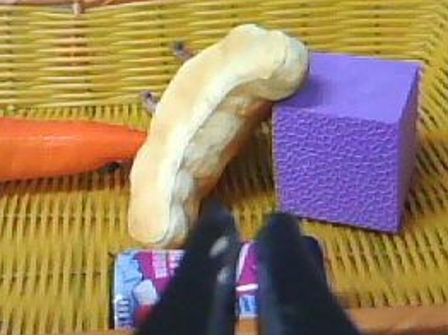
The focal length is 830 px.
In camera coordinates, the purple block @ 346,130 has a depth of 37 centimetres.
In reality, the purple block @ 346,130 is 7 centimetres wide.
